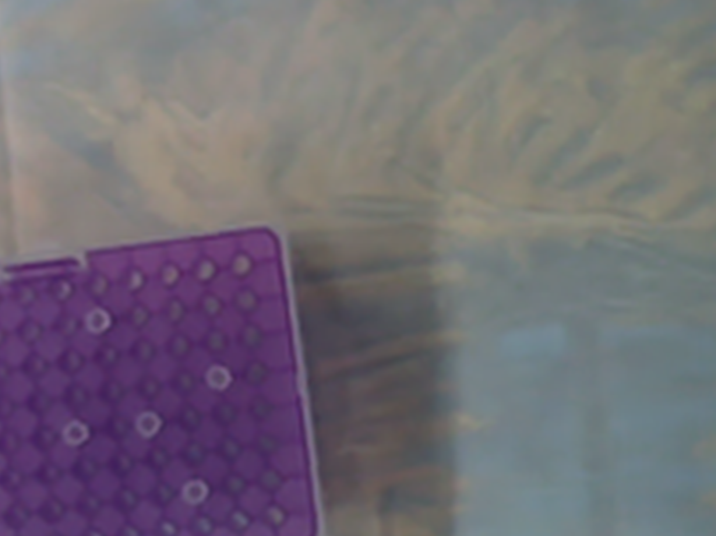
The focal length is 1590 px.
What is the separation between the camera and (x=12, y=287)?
392 mm

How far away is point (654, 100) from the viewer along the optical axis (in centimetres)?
43.4

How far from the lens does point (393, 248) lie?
43.4 cm

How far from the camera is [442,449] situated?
431 mm

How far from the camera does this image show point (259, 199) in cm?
43.5

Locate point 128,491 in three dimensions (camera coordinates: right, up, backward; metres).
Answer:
(-0.056, -0.055, -0.391)

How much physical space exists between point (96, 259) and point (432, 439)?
4.12 inches

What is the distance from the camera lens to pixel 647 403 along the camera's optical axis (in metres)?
0.431

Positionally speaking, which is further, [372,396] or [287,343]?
[372,396]

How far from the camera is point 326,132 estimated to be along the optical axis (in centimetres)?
43.6

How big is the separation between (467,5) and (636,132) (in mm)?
58

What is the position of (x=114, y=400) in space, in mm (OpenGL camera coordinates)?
(-59, -32, -390)

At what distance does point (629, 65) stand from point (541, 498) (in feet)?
0.396

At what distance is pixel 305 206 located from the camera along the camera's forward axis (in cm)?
43.5

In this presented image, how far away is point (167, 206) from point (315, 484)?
0.093 metres

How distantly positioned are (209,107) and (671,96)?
126 millimetres

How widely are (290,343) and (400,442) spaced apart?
5.7 cm

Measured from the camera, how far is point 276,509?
1.282 feet

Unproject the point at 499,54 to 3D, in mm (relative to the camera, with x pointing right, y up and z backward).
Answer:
(39, 58, -435)
